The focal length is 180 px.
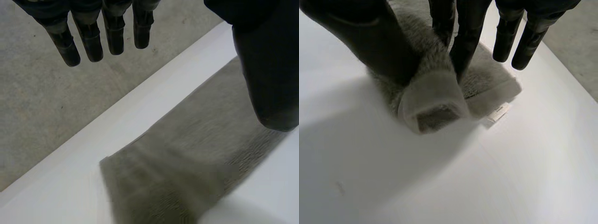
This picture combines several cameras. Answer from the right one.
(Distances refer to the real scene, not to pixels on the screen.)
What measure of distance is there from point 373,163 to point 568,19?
62.3 centimetres

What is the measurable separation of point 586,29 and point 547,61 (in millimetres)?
151

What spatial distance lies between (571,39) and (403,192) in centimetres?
60.7

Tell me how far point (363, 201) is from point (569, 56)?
0.634 m

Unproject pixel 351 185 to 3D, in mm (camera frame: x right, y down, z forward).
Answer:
(-90, 71, 171)

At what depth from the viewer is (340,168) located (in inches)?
6.84

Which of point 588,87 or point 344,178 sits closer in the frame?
point 344,178

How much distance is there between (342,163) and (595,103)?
0.628m

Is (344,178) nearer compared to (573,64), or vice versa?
(344,178)

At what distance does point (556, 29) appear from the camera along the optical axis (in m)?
0.545

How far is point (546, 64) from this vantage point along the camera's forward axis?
1.539 feet

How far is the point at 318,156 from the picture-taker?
171 mm

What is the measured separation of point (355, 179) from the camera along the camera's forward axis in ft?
0.575

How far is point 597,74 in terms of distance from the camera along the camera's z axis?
522 mm

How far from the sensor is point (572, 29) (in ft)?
1.711

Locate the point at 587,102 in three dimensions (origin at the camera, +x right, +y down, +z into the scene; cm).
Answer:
(36.6, -2.1, 47.5)

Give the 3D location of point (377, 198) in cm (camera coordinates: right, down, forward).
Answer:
(-6.7, 8.4, 17.5)

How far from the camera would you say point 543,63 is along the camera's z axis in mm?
457

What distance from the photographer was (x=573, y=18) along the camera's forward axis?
514 millimetres

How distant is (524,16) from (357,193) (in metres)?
0.649
